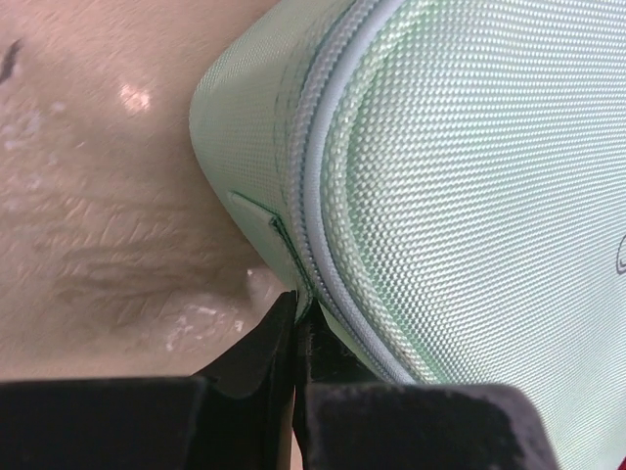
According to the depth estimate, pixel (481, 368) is 101 mm from the camera.
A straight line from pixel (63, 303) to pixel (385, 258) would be 117 mm long.
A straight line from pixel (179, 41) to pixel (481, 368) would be 140 mm long.
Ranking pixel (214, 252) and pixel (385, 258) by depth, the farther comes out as pixel (214, 252).
